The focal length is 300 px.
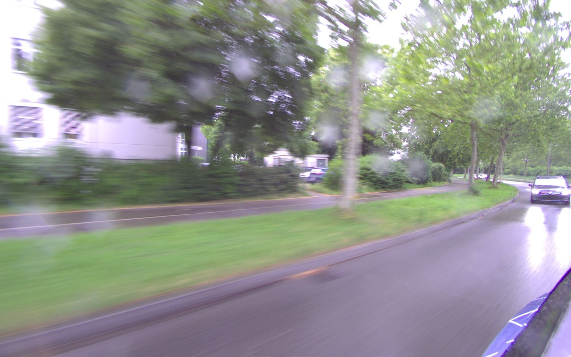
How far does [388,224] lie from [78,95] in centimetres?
1377

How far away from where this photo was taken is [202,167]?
43.7 feet

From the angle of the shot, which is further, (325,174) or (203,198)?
(325,174)

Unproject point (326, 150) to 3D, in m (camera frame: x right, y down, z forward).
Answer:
(5.05, -2.66, 33.60)

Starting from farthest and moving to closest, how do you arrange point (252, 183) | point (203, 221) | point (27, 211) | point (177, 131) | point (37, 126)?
point (37, 126) > point (252, 183) > point (177, 131) > point (27, 211) > point (203, 221)

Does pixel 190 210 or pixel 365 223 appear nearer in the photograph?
pixel 365 223

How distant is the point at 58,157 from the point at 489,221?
14.6 metres

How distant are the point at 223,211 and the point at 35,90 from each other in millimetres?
7960

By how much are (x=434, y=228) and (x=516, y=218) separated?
4878mm

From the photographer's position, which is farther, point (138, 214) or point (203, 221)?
point (138, 214)

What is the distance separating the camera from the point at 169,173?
11995 millimetres

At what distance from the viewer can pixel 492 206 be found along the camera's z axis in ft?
44.6

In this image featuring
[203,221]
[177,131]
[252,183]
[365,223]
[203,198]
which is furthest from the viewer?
[252,183]

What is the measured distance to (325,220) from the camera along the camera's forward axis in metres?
8.24

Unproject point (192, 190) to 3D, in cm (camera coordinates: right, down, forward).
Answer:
(-383, 62, 1264)

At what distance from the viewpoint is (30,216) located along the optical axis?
8.28 m

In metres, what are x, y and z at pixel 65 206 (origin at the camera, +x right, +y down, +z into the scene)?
(-6.86, 0.96, 9.38)

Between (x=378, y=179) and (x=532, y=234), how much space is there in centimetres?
1607

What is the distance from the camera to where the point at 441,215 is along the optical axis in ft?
32.4

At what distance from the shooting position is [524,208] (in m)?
14.3

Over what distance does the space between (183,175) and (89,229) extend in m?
5.57

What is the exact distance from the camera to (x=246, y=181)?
47.8 ft

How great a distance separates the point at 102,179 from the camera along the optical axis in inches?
415
